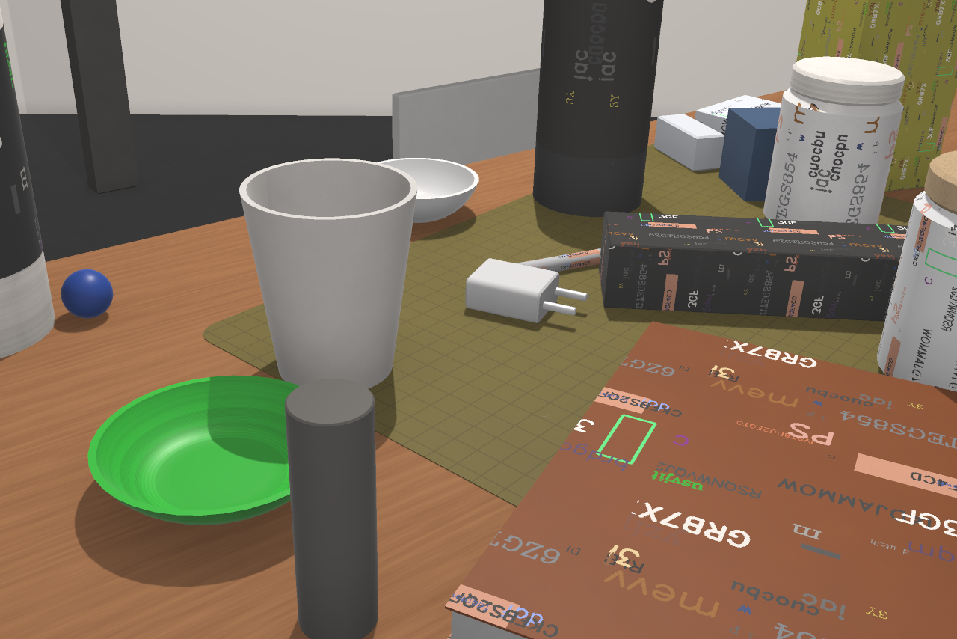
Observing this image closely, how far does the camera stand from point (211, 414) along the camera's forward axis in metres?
0.443

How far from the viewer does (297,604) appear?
13.50 inches

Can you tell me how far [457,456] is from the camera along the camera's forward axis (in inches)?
17.20

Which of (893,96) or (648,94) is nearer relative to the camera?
(893,96)

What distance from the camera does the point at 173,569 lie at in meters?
0.370

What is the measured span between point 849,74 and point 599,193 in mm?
168

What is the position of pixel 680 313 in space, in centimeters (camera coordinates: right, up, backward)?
(11.1, 0.3, -56.4)

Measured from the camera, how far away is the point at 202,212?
255.2 centimetres

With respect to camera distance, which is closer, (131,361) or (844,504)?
(844,504)

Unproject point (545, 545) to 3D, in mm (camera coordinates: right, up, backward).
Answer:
(23, -79, -361)

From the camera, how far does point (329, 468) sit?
0.306 m

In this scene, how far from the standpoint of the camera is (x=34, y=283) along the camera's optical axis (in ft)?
1.658

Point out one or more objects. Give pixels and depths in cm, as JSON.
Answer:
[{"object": "block", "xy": [688, 142], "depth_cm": 77.5}, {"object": "ball", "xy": [87, 293], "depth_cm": 52.3}]

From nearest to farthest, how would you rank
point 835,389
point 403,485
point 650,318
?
point 403,485 → point 835,389 → point 650,318

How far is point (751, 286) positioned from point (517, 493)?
21.2 cm

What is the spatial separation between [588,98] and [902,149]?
24.9 cm

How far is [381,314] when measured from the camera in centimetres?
46.5

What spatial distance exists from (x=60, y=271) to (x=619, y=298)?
1.041 ft
